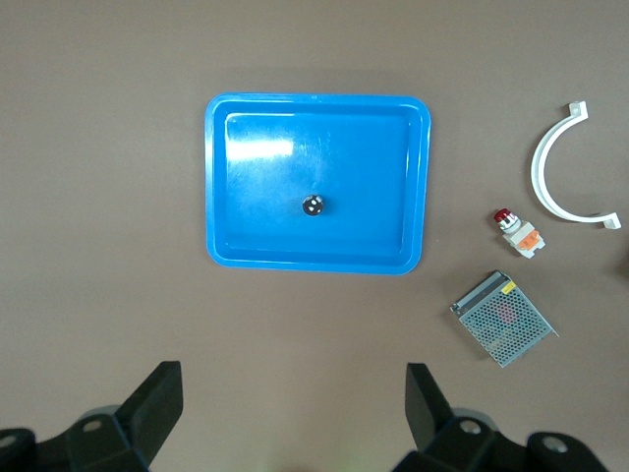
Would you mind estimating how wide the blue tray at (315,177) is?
approximately 331 millimetres
